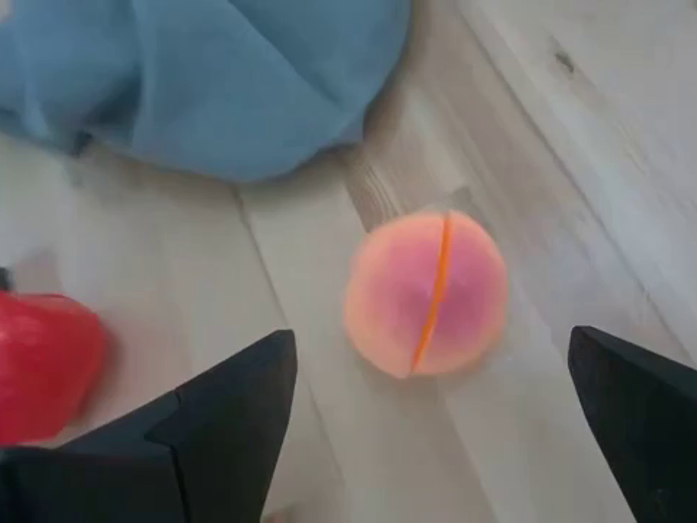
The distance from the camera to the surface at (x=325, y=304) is 185 mm.
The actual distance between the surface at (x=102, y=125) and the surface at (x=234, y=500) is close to 172 mm.
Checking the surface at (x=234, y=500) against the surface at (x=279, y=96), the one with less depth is the surface at (x=234, y=500).
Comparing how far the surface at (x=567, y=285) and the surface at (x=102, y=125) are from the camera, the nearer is the surface at (x=567, y=285).
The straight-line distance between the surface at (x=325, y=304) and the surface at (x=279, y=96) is 80 mm.
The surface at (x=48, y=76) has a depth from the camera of 178 mm.
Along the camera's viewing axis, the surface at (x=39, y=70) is 178 mm out.
